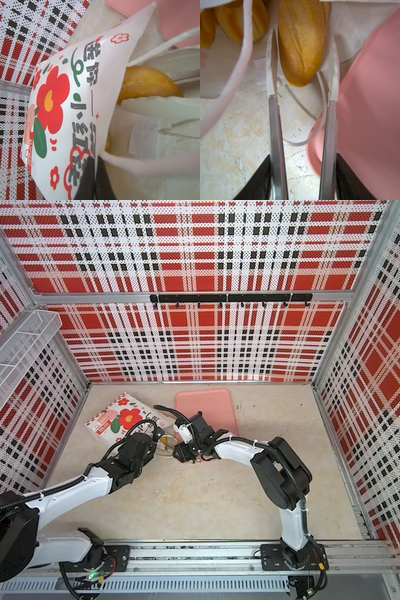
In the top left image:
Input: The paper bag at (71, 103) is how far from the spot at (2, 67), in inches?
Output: 19 inches.
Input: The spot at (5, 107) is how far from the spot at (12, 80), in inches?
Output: 5 inches.
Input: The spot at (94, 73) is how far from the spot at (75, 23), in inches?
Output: 16 inches.
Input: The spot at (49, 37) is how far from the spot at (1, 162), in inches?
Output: 18 inches.
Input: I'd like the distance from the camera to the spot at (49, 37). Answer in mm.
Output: 435 millimetres.
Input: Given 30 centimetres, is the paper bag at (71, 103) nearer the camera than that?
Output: Yes.
